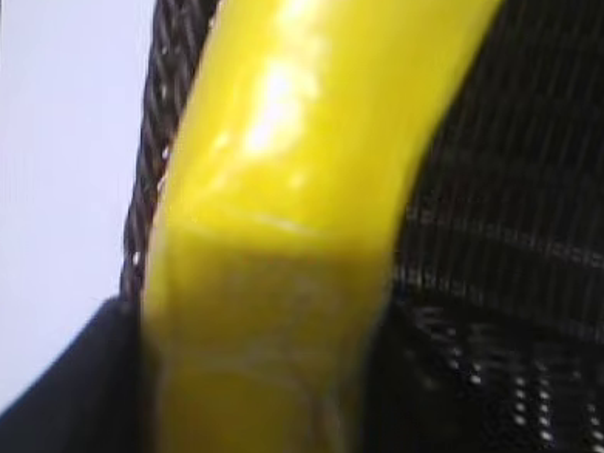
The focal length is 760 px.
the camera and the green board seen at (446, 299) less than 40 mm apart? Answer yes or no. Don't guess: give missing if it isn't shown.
missing
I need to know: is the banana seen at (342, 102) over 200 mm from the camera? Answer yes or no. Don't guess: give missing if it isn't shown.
no
